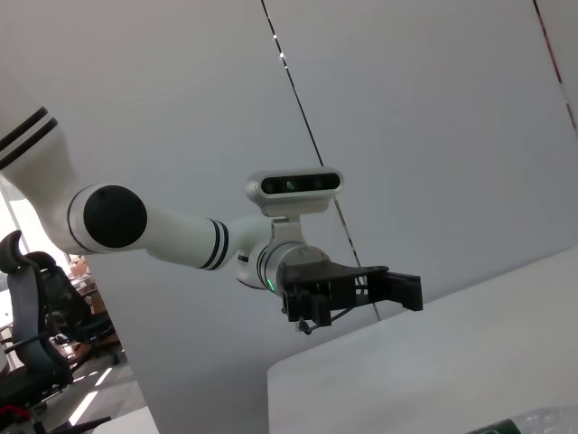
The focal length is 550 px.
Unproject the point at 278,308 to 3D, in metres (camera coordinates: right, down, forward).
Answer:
(-0.026, 0.144, 0.867)

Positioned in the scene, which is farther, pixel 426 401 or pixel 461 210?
pixel 461 210

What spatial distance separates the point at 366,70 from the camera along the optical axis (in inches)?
32.89

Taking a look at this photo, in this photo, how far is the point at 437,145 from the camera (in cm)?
85.8

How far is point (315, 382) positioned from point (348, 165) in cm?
32.9

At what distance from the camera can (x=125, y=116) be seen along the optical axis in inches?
32.06

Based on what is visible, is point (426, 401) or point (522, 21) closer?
point (426, 401)

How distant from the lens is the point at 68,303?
3.507 m

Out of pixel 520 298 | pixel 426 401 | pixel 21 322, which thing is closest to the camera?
pixel 426 401

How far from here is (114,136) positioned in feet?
2.679

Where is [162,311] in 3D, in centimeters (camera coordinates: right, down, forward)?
(-20.6, 14.5, 85.1)

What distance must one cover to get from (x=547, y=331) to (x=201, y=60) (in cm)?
59.2

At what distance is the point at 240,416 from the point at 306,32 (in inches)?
23.88

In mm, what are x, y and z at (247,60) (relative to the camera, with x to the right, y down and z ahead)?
(-72, -236, 818)

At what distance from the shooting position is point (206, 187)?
0.837 m

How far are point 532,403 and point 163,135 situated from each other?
598 millimetres

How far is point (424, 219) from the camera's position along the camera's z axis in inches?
34.25

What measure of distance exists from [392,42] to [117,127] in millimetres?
431

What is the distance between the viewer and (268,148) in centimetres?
83.8

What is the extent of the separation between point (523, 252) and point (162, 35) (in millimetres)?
653

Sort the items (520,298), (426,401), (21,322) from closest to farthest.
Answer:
(426,401) < (520,298) < (21,322)

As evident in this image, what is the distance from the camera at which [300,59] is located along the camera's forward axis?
0.826 meters
